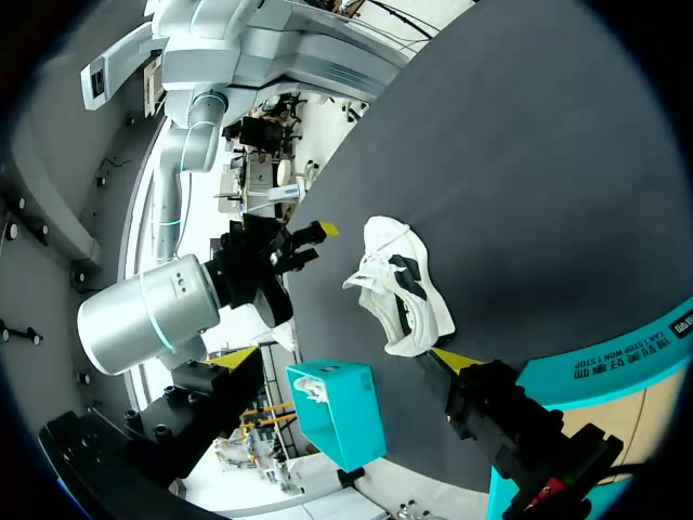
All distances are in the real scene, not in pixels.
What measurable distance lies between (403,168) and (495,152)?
0.210 metres

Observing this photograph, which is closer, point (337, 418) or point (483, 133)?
point (483, 133)

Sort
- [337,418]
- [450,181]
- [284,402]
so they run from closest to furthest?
[450,181] → [337,418] → [284,402]

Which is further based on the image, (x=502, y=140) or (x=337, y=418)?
(x=337, y=418)

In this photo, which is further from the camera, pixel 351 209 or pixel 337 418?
pixel 351 209

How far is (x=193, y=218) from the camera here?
298.6cm

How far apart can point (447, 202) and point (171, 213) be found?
61.6cm

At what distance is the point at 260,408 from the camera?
211.4cm

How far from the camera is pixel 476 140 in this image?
291mm

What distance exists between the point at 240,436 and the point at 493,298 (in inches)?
141.29

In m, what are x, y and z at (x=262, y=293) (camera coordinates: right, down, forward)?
(-0.097, 0.032, 0.257)

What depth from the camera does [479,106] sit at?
0.887 ft

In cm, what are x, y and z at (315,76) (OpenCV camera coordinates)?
(-10.2, -67.1, 60.2)

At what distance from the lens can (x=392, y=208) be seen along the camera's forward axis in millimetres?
482

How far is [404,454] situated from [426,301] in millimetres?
450

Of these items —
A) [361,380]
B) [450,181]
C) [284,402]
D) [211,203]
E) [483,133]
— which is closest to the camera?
[483,133]

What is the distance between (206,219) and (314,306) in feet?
10.408

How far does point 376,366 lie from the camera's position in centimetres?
54.7

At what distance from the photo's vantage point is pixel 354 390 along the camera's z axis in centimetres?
52.2

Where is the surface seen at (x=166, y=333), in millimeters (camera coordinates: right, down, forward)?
(-187, 71, 179)

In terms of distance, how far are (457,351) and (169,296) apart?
0.430m

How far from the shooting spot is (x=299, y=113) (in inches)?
126.06

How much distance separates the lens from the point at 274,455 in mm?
2175
